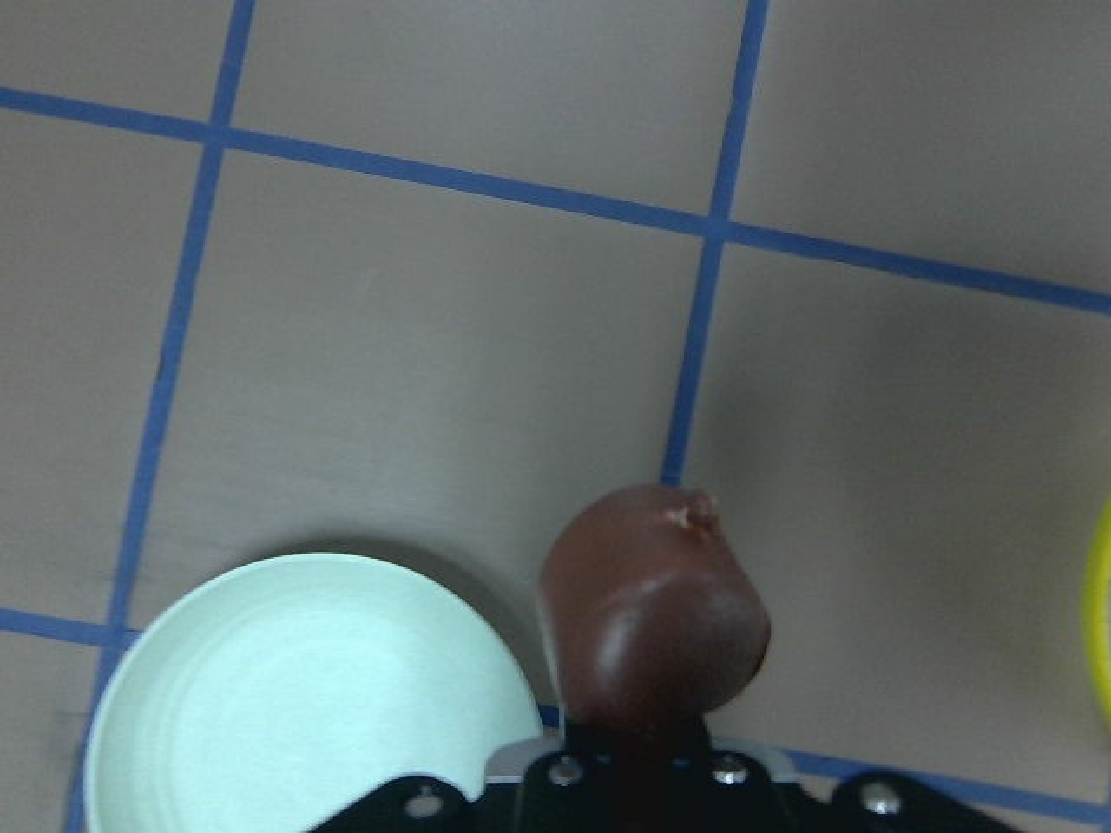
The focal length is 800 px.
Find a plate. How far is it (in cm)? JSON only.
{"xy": [309, 677], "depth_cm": 37.4}
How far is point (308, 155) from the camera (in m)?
0.382
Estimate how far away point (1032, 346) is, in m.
0.386
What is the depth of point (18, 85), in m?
0.381
